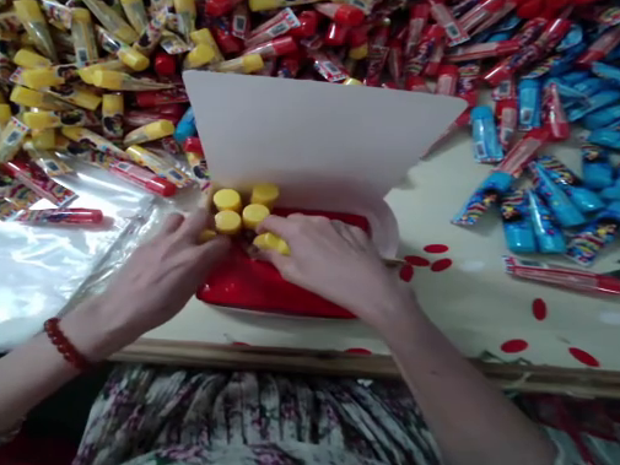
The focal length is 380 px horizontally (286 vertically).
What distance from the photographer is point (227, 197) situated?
381 mm

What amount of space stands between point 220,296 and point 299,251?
16.8 cm

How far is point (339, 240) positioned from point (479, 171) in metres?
0.34

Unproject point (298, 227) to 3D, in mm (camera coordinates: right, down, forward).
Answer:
(-10, -6, 310)

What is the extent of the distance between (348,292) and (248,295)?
0.566 ft

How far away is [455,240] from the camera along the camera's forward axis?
1.702ft

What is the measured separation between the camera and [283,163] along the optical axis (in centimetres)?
31.9

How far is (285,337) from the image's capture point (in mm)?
449

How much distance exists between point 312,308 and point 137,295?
0.21 meters

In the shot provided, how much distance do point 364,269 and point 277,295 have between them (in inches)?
6.66

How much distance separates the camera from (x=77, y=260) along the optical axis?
43.4cm

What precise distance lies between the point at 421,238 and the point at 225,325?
0.27 metres

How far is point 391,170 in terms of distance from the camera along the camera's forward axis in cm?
32.0

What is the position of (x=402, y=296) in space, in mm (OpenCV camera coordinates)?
(61, 56, 300)

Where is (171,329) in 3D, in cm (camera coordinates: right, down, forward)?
(-15.5, 14.0, 44.1)

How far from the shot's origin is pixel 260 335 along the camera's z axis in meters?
0.45

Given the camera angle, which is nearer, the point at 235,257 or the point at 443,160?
the point at 235,257

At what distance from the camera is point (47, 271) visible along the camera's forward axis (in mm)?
424

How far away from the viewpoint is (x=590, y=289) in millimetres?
496
